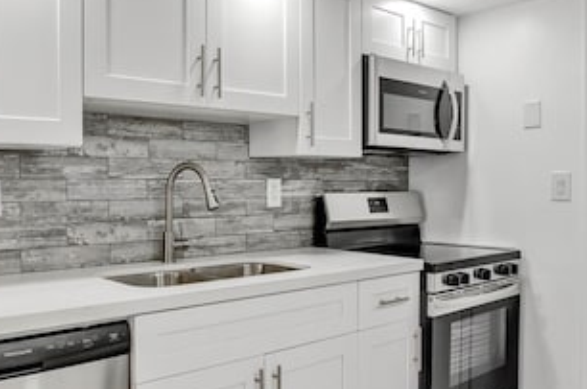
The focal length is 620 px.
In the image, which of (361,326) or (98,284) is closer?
(98,284)

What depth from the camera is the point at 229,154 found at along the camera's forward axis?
2753mm

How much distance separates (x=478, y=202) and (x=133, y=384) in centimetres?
219

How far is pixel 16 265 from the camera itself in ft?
6.94

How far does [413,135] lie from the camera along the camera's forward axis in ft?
9.96

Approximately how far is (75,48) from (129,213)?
716mm

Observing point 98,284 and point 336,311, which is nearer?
point 98,284

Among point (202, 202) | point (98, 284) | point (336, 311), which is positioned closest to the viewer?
point (98, 284)

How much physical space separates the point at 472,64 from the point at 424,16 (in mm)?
391

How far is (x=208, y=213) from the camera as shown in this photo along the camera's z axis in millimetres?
2675

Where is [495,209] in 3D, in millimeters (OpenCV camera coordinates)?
(1043, 77, 3234)

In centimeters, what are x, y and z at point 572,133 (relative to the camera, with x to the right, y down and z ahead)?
(130, -29, 293)

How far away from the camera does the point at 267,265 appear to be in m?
2.55

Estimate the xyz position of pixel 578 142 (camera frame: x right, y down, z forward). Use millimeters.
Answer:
(1319, -242, 2906)

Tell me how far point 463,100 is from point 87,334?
237 cm

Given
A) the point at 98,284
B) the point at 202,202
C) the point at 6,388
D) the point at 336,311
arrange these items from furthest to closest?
1. the point at 202,202
2. the point at 336,311
3. the point at 98,284
4. the point at 6,388

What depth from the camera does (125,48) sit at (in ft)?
6.70

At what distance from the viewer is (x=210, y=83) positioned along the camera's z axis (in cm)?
226

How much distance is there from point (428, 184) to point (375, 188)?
337 mm

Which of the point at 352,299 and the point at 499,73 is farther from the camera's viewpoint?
the point at 499,73

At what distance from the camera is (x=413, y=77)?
9.97ft

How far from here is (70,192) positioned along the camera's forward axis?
2.24 metres

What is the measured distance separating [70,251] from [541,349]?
2255 millimetres
